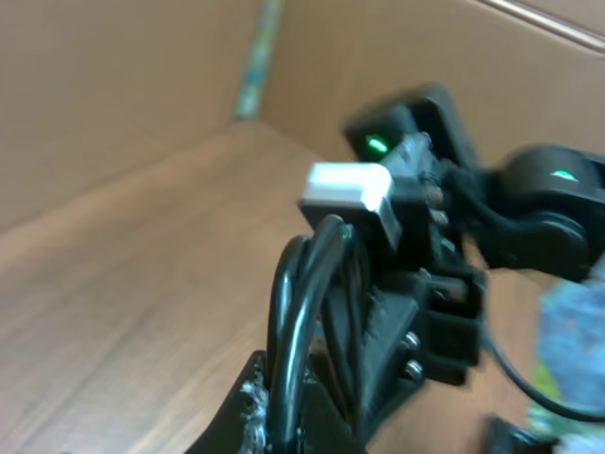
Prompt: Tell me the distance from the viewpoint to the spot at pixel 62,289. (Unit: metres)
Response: 0.560 m.

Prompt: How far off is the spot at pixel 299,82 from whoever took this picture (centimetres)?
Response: 97.1 cm.

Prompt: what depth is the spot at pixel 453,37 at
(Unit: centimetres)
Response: 76.8 cm.

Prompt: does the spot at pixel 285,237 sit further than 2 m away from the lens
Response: No.

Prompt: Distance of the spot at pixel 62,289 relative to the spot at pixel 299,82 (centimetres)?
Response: 68.0 cm.

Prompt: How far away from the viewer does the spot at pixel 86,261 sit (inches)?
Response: 23.8 in.

